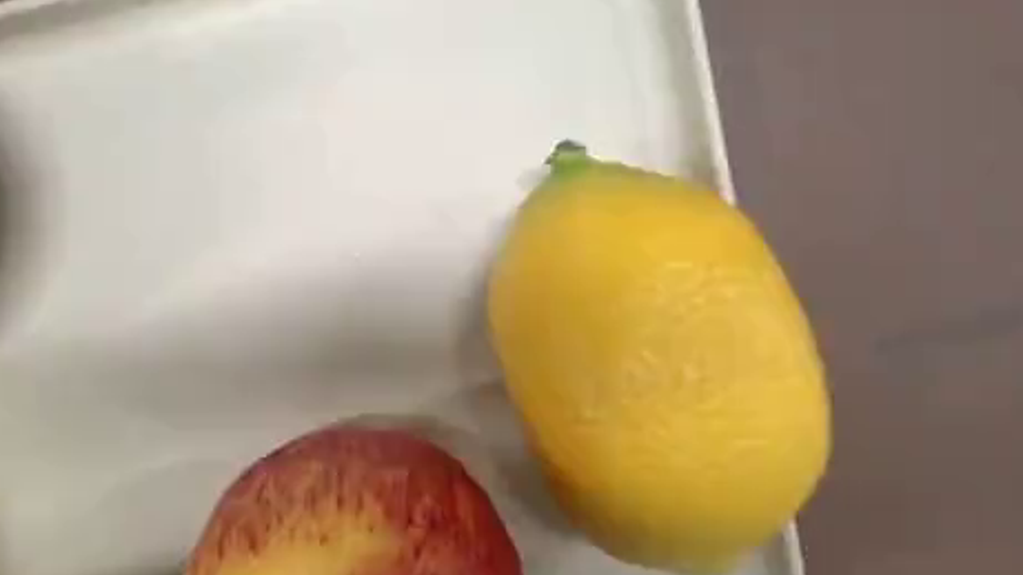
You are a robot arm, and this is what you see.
Question: Is the large yellow fruit located at 653,336's width bigger than 3 cm?
Answer: Yep.

Question: I'm trying to tell which is farther from the camera, the white tray or the large yellow fruit located at 653,336.
Answer: The white tray.

Question: How long is the large yellow fruit located at 653,336 (cm)?
Answer: Roughly 9.2 cm.

